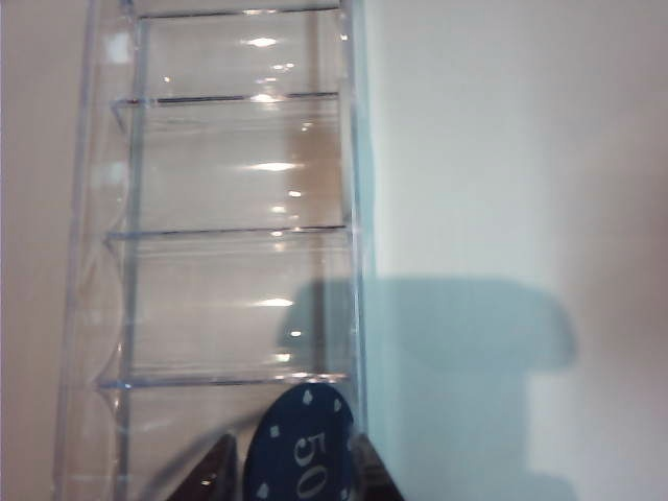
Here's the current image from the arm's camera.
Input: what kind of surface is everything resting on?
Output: it's a plain, pale surface.
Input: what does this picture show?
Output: it shows a gripper holding a dark blue chip with the number 50 on it over a clear tray with dividers.
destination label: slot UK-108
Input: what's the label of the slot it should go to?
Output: UK-108
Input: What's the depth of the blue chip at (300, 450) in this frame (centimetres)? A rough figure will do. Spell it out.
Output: eleven centimetres
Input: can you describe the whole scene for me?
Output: a clear plastic tray split into several compartments sits on a pale surface, and a dark blue round chip marked 50 is held by dark gripper fingers at the bottom of the view. the compartments further up look empty. a soft shadow falls across the surface to the right of the tray.
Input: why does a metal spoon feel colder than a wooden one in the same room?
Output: metal conducts heat away from your hand faster than wood does.
